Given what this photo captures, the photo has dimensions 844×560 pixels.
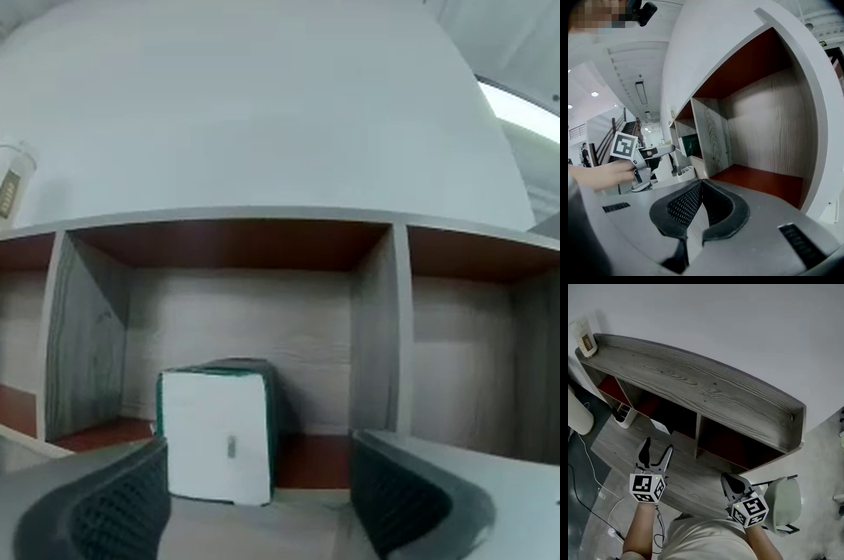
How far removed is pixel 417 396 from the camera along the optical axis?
0.294 meters

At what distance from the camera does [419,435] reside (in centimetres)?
28.0

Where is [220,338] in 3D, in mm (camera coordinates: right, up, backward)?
(-74, -72, -314)

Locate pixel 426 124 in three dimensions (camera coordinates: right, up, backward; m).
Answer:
(0.263, 0.282, -0.417)

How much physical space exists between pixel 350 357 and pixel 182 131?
1.448ft

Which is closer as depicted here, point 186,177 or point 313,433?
point 313,433

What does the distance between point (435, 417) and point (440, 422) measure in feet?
0.037

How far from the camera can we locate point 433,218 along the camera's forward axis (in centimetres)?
21.1

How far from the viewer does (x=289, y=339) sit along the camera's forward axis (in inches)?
12.39

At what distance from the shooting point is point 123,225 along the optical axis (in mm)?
215

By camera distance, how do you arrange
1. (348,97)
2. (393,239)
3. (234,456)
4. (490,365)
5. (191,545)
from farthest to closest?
(348,97) → (490,365) → (191,545) → (393,239) → (234,456)

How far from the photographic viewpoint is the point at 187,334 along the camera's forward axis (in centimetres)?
31.5

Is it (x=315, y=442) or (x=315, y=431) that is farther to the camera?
(x=315, y=431)

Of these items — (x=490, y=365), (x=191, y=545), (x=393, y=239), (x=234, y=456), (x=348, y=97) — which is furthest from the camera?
(x=348, y=97)

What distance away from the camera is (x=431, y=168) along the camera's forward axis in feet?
1.277

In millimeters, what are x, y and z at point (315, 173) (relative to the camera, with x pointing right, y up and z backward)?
(53, 158, -380)

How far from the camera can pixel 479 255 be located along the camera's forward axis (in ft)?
0.818

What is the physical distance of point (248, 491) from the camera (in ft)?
0.423

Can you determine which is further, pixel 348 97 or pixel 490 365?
pixel 348 97

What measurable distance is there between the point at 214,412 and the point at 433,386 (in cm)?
29.0

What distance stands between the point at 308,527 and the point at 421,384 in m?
0.235

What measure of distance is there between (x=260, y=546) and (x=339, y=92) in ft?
2.384

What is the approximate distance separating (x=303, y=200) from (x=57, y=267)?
309mm
